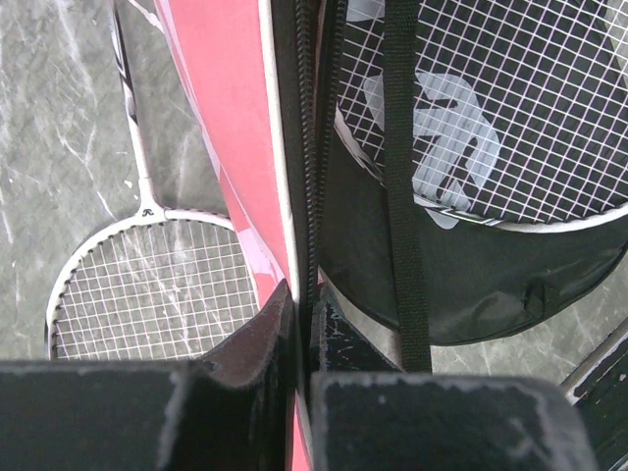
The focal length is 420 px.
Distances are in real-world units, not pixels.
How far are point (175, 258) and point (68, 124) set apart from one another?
0.404ft

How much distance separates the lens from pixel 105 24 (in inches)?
11.78

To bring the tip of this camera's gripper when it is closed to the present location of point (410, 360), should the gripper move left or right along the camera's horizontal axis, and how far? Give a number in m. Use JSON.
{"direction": "right", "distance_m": 0.065}

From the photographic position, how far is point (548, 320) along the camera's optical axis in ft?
0.931

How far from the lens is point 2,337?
0.325 m

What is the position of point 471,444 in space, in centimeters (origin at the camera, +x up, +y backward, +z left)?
(-1.5, -3.0, -1.1)

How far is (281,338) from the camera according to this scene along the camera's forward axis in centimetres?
9.0

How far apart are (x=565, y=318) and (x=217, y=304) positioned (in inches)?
9.56

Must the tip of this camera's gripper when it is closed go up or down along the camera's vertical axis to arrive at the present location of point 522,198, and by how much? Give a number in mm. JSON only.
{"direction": "up", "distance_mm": 42}

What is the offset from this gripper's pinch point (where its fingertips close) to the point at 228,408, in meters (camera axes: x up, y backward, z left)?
(0.000, 0.105, 0.007)

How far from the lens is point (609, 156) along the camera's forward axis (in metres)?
0.261

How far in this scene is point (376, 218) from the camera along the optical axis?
275 millimetres

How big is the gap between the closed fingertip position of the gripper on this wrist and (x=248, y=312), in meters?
0.166

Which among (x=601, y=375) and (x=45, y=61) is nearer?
(x=601, y=375)

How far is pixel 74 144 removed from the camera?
308 mm

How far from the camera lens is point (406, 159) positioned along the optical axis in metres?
0.274

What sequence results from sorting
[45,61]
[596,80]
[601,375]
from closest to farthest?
[596,80]
[601,375]
[45,61]

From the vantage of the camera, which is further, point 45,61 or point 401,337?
point 45,61

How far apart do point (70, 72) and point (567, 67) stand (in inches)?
13.28

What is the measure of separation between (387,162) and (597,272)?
0.151m

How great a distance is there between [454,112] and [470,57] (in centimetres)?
3.6

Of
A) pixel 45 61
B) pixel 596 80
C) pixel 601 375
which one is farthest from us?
pixel 45 61

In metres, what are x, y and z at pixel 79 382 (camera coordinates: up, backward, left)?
(-0.012, -0.034, 0.019)

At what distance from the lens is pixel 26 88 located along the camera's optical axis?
1.011 feet

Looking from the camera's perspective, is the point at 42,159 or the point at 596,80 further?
the point at 42,159

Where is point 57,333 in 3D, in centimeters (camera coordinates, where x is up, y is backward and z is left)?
(-7.3, -31.7, 19.0)

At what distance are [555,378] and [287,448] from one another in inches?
10.74
